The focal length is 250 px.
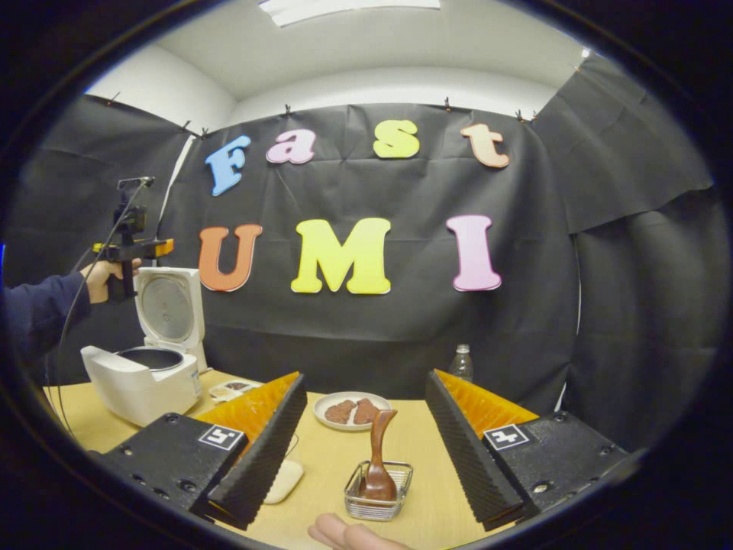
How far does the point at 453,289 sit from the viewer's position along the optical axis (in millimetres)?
764

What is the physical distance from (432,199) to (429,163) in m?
0.204

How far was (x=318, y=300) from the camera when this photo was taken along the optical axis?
32.36 inches

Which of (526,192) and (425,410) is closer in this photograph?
(425,410)

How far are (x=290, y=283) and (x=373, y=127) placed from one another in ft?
2.837

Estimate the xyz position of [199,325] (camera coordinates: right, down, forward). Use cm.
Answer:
(-42.4, 14.2, 50.2)

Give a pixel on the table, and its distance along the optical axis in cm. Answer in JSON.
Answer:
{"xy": [325, 458], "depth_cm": 34.9}

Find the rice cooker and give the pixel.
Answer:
(144, 378)

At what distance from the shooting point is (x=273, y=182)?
91.3 centimetres

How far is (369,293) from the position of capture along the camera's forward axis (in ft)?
2.651

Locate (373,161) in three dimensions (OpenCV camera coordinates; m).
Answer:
(0.030, -0.525, 0.898)

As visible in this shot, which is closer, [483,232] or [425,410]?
[425,410]

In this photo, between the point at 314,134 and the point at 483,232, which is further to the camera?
the point at 314,134

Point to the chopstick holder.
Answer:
(375, 513)

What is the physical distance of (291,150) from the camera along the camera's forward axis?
0.933m

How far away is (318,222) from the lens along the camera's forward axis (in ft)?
2.865

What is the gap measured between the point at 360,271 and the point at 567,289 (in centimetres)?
79.6

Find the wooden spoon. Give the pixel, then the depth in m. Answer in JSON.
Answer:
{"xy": [379, 453], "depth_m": 0.253}

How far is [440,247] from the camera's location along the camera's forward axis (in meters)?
0.799

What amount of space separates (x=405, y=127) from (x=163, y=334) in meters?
1.300

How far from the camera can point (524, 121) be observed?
83.6 cm
